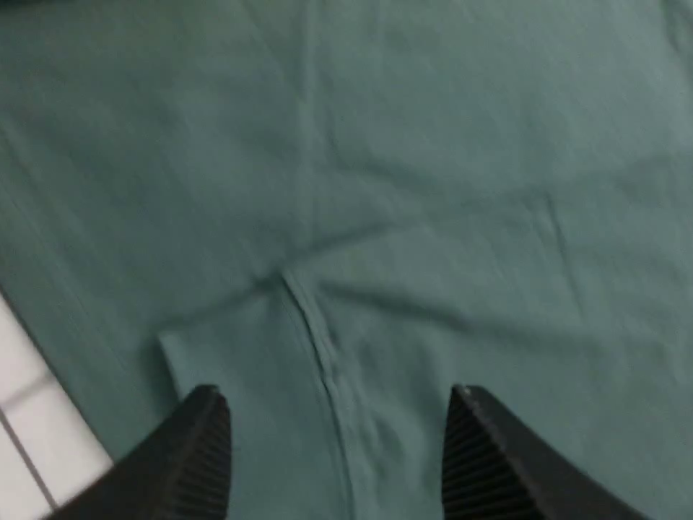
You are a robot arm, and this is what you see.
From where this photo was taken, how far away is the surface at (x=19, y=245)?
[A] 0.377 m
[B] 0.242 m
B
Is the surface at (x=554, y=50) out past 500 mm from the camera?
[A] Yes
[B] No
B
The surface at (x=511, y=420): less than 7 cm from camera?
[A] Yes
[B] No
B
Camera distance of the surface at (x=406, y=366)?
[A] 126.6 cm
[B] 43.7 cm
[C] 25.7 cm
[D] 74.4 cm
C
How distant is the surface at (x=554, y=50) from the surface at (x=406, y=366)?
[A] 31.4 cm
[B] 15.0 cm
B
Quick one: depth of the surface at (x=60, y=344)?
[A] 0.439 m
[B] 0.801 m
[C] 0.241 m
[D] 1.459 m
C
